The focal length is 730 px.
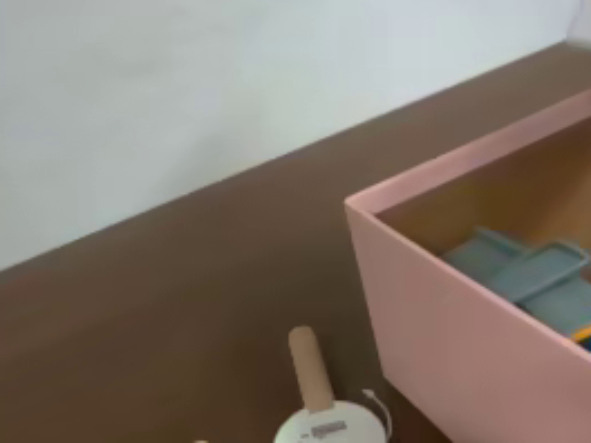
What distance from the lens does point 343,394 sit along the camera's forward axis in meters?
0.37

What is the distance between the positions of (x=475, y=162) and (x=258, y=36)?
316mm

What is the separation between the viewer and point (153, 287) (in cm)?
50.8

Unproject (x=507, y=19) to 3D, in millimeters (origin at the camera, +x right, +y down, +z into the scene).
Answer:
(177, -173, 688)

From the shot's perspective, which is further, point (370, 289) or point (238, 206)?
point (238, 206)

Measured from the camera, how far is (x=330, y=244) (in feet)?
1.64

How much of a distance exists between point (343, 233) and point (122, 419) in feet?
0.66

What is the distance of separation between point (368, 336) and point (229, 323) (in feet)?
0.29

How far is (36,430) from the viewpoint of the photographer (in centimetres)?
39.4

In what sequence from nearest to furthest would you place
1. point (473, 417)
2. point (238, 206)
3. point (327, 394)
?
point (473, 417) < point (327, 394) < point (238, 206)

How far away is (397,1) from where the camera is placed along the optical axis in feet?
2.11

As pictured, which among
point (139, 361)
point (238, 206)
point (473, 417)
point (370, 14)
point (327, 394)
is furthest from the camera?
point (370, 14)

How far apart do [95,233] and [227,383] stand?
0.27 metres

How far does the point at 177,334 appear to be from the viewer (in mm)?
448

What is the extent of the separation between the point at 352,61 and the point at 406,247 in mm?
386

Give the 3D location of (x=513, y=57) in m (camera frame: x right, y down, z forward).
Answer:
(0.188, -0.144, 0.704)

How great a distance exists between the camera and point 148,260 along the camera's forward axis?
1.793ft

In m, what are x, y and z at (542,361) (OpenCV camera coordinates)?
(0.074, 0.043, 0.236)

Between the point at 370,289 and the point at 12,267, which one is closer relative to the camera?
the point at 370,289

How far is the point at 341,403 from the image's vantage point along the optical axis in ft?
1.14

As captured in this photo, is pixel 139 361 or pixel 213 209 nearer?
pixel 139 361

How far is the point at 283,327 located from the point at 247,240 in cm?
11.7

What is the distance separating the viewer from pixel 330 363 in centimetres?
39.1
